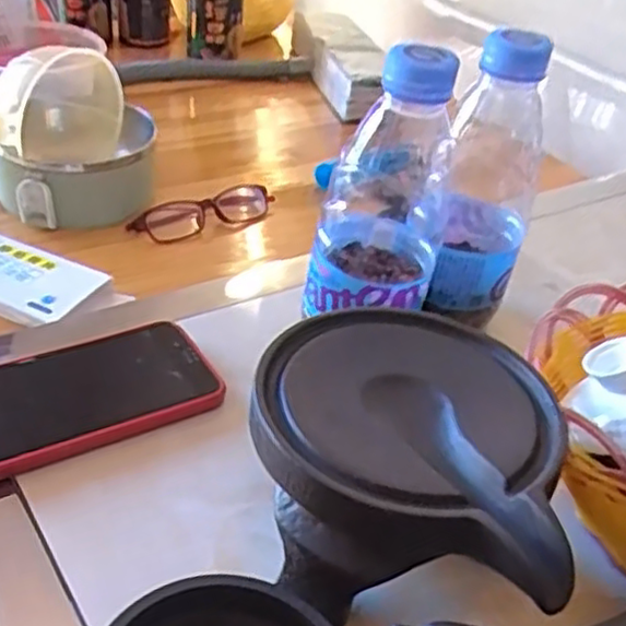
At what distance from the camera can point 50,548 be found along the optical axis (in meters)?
0.297

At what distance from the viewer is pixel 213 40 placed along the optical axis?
966 mm

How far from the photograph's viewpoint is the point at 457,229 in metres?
0.462

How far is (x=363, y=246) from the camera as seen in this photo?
43.1 centimetres

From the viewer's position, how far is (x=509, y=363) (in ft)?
1.009

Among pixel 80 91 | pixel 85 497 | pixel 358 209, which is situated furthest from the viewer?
pixel 80 91

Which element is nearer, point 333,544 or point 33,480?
point 333,544

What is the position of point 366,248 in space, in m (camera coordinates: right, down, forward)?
(0.029, -0.035, 0.427)

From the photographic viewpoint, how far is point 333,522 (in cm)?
25.4

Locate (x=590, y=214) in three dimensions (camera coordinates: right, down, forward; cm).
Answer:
(22.6, -7.8, 64.1)

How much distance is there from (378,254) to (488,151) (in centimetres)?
7.7

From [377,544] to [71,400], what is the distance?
174 mm

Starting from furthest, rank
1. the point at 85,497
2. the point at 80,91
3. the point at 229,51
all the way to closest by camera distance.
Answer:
the point at 229,51 > the point at 80,91 > the point at 85,497

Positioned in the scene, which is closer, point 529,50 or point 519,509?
point 519,509

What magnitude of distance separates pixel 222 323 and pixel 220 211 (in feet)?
0.881

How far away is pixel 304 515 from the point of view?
27.2 centimetres

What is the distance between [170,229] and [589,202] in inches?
13.85

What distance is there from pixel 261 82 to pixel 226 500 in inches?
30.35

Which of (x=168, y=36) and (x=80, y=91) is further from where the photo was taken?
(x=168, y=36)

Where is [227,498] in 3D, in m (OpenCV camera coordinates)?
(-0.038, 0.084, 0.324)

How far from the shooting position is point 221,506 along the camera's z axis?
0.321 metres

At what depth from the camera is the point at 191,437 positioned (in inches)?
13.87

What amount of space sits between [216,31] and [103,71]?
0.272 m
